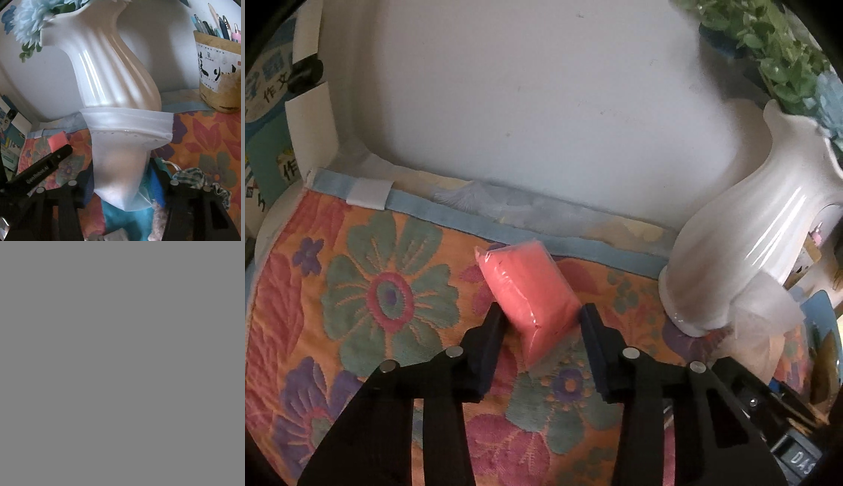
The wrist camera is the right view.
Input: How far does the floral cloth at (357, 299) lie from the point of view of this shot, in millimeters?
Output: 97 mm
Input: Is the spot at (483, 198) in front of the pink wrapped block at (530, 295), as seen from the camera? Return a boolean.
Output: false
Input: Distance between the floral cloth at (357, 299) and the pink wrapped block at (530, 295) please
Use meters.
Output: 0.100 m
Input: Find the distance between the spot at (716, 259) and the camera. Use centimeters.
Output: 11.1 cm
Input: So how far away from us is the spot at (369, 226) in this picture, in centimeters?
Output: 11.9 cm
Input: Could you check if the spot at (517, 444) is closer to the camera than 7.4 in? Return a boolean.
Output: true
